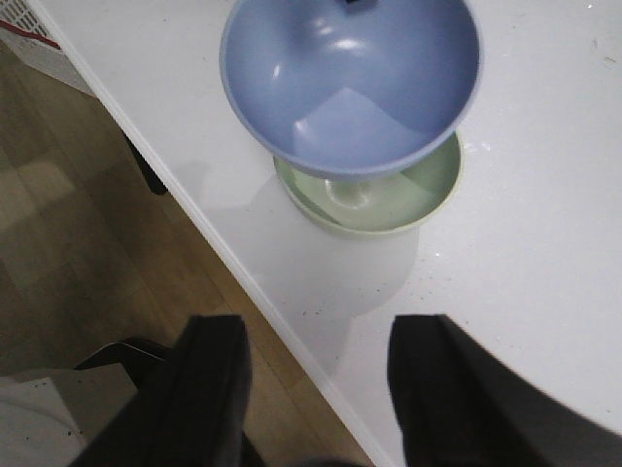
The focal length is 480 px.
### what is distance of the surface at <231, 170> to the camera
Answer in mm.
394 mm

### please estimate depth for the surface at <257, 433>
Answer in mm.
1006 mm

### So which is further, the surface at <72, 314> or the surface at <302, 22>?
the surface at <72, 314>

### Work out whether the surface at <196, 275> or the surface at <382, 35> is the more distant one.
the surface at <196, 275>

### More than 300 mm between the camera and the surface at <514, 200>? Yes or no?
yes

